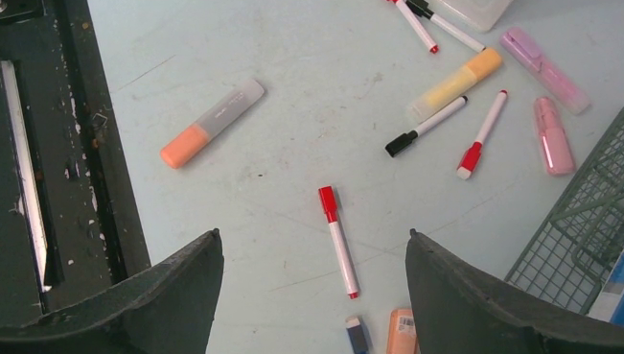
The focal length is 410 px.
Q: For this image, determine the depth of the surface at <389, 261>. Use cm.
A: Approximately 38.3 centimeters.
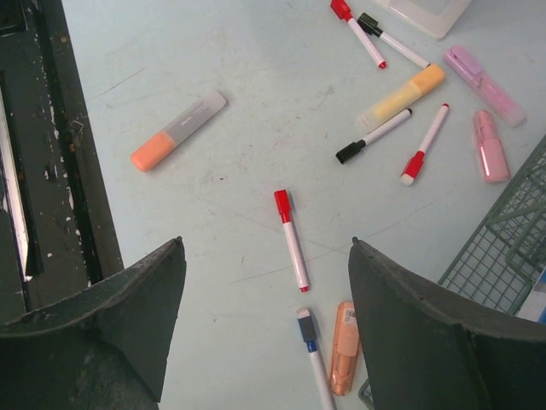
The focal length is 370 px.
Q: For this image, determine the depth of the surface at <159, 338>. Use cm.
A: Approximately 11.2 centimeters.
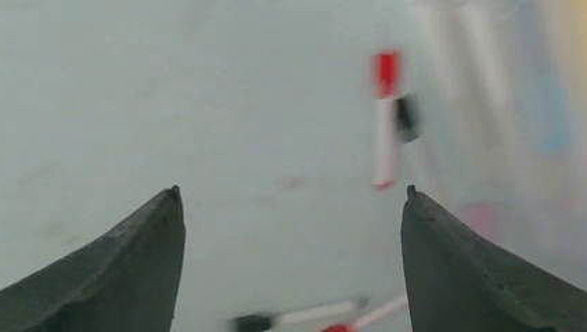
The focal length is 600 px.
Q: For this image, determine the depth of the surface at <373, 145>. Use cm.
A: Approximately 46.3 centimeters.
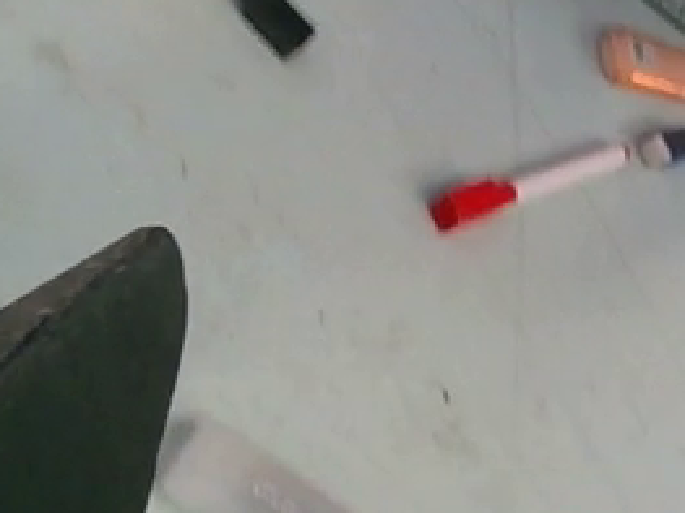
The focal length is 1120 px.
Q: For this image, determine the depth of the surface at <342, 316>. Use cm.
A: Approximately 36.2 centimeters.
